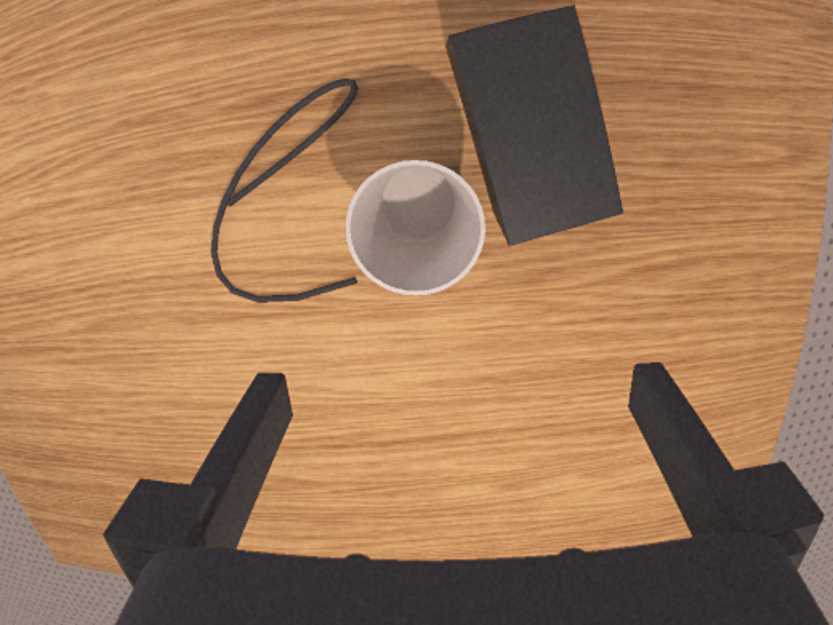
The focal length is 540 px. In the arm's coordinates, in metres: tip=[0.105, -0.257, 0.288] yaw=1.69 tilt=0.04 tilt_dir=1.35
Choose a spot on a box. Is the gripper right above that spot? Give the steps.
Box: pixel (535, 124)
Where the gripper would land: (442, 199)
Gap right in the image ≈ 0.058 m
Gap up in the image ≈ 0.066 m
Image right, in the arm's axes = (cos(yaw), sin(yaw)) = (cos(1.69), sin(1.69)) = (-0.119, 0.993)
Image up, in the arm's axes = (-sin(yaw), cos(yaw)) = (-0.993, -0.119)
Move = gap right · image right + gap up · image up = 0.058 · (-0.119, 0.993) + 0.066 · (-0.993, -0.119) = (-0.072, 0.050) m
New position = tip + move = (0.105, -0.257) + (-0.072, 0.050) = (0.033, -0.207) m
Distance to move = √((-0.072)² + 0.050²) = 0.088 m
Lined up (within 0.02 m)? 0.088 ≥ 0.02, so no
